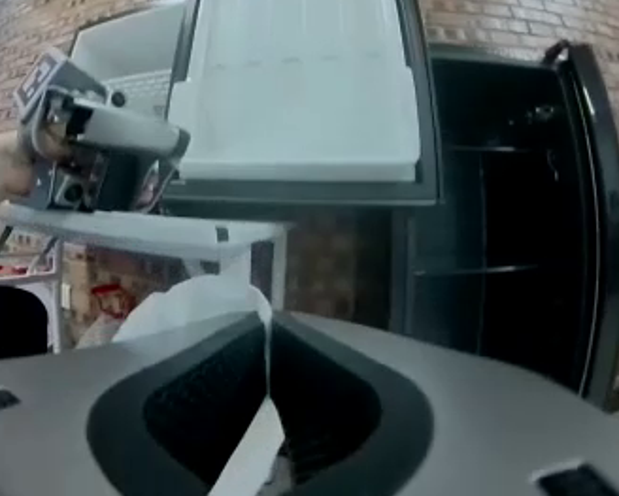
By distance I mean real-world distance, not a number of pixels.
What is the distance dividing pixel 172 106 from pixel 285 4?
25.2 centimetres

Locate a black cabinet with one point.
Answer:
(521, 231)

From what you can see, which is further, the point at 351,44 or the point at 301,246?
the point at 301,246

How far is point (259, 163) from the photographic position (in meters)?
0.334

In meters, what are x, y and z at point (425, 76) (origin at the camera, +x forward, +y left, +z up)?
(0.324, -0.163, 0.219)

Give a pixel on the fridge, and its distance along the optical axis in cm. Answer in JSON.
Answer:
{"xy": [302, 72], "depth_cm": 35.0}

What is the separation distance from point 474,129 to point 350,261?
45.3 cm

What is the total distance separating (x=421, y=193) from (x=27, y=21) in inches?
84.96

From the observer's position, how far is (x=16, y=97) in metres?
0.150

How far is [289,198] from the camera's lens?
0.367 metres

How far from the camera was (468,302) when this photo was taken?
65.7 cm

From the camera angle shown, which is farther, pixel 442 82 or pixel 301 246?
pixel 301 246

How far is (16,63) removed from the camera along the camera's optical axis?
0.838 metres

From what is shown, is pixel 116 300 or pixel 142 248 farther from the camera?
pixel 116 300

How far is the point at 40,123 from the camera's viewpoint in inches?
5.89

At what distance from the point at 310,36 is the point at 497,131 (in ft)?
1.339

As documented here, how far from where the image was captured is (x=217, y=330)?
9.8 centimetres

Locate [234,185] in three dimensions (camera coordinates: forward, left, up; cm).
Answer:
(37.3, 10.2, 8.2)

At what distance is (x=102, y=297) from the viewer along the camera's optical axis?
2.374 ft
